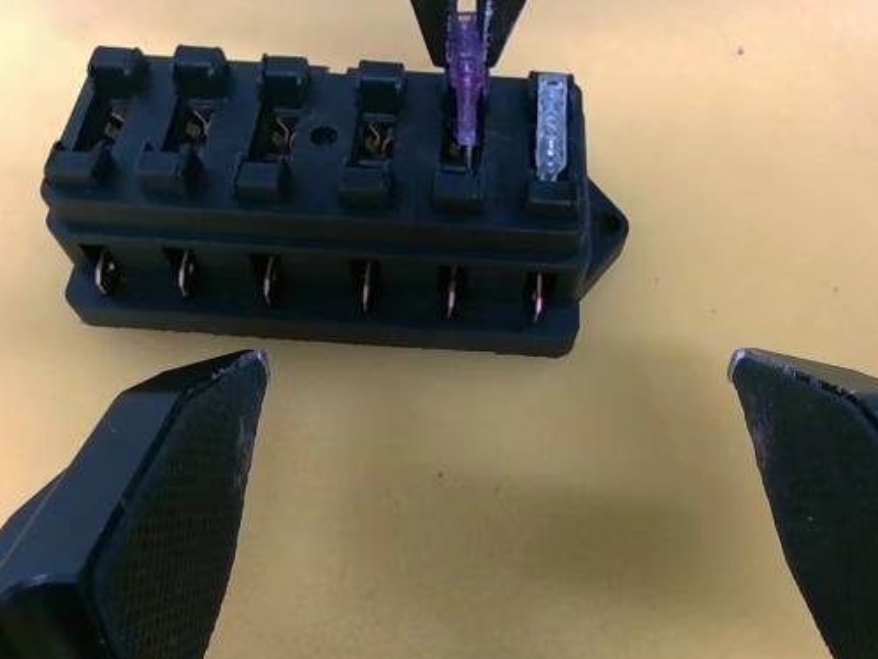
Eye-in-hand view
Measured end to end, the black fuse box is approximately one hundred one millimetres.
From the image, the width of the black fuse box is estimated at forty-seven millimetres.
